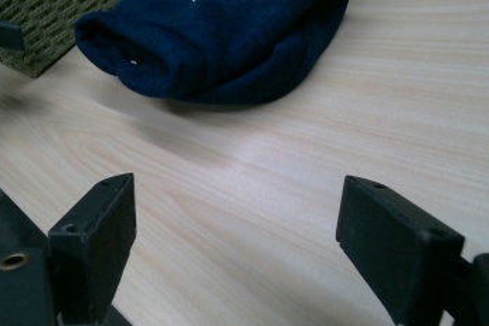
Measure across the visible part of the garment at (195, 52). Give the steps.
Real size ≈ 19.3 cm
Opposite edges: (82, 52), (322, 52)
Size in the image = 322 − 82 = 240 px
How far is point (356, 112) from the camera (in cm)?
17.5
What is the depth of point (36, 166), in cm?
26.6
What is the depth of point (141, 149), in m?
0.23
